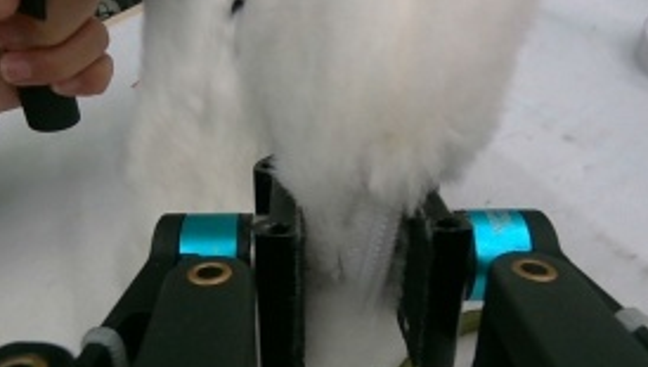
The estimated depth of the spot at [1, 60] from the camera is 21.3 centimetres.
The estimated depth of the spot at [76, 349] from the camera is 20.8 centimetres.
The estimated depth of the spot at [384, 119] from the camera is 9.5 centimetres.
The estimated depth of the spot at [554, 204] from the camera is 20.7 centimetres.
